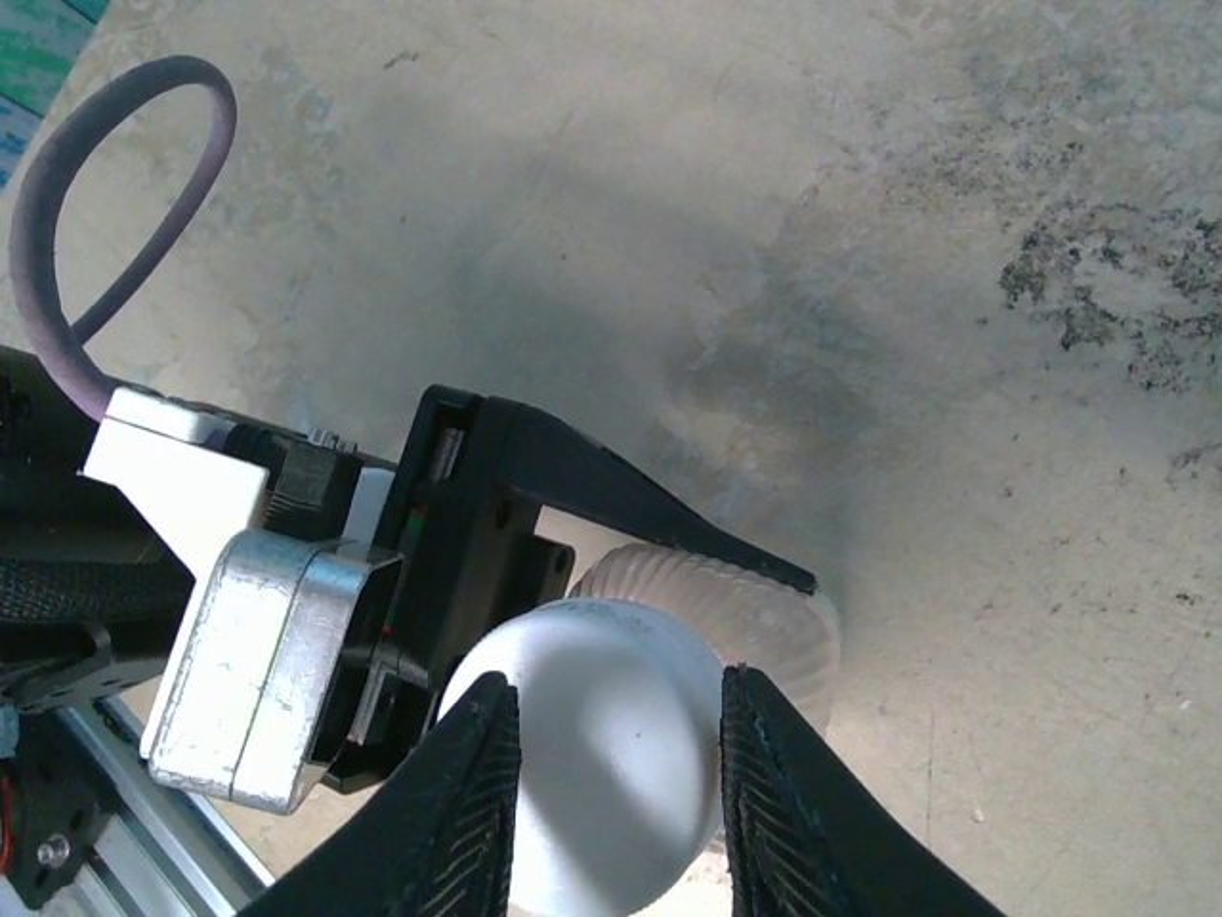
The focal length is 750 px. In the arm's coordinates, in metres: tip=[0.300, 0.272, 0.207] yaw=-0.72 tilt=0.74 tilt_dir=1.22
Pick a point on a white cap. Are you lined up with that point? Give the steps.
White cap: pixel (617, 682)
Going straight down, the gripper lands at: (622, 709)
Gap right in the picture ~ 0.000 m
Gap up in the picture ~ 0.003 m
Picture right, in the arm's axes = (cos(yaw), sin(yaw)) = (cos(-0.72), sin(-0.72)) = (0.752, -0.659)
Picture up, in the arm's axes = (-sin(yaw), cos(yaw)) = (0.659, 0.752)
Move = gap right * picture right + gap up * picture up = 0.000 * (0.752, -0.659) + 0.003 * (0.659, 0.752) = (0.002, 0.002) m
Goal = tip + move = (0.300, 0.272) + (0.002, 0.002) = (0.302, 0.274) m
Distance to move = sqrt(0.002**2 + 0.002**2) = 0.003 m
Lined up (within 0.02 m)? 0.003 < 0.02, so yes
